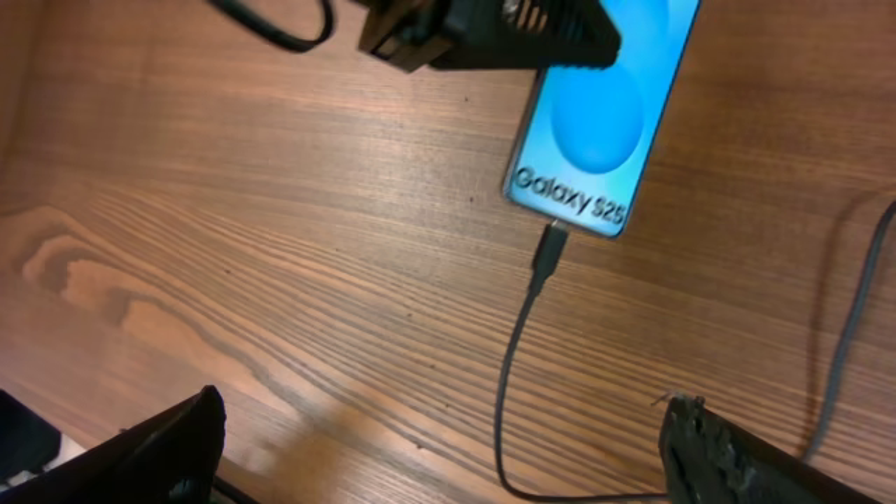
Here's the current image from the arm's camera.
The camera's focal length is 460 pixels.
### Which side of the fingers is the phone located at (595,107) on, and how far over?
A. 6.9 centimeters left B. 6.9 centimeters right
B

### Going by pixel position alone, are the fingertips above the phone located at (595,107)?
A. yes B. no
B

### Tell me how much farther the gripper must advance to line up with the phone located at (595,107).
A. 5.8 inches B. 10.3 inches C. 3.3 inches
A

